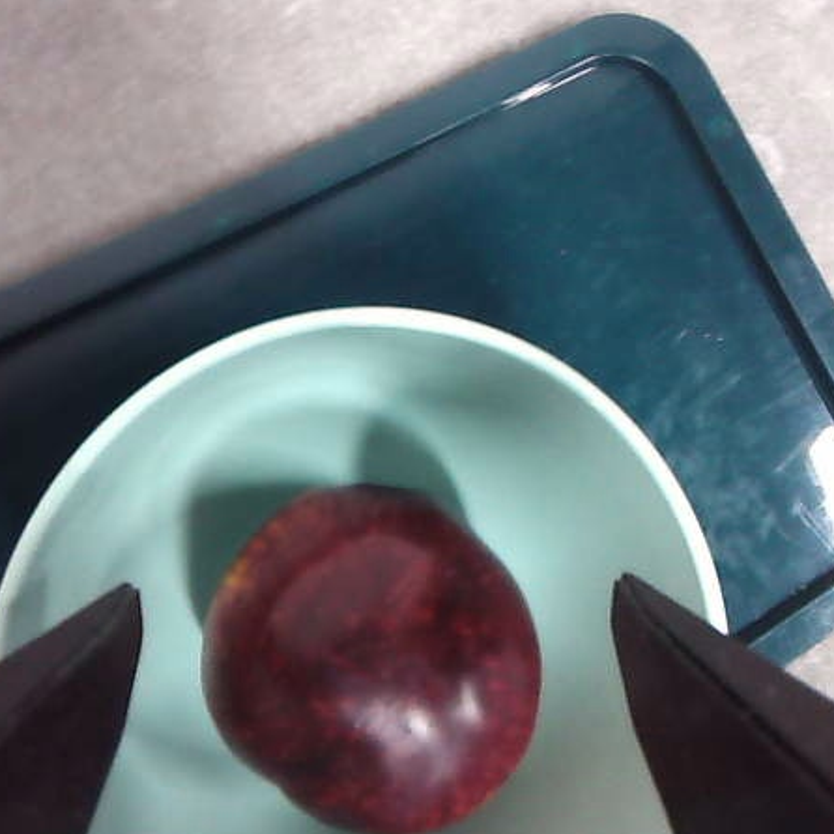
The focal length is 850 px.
Of the two, the pale green bowl and the plum, the farther is the pale green bowl.
The breadth of the plum is about 6.1 cm.
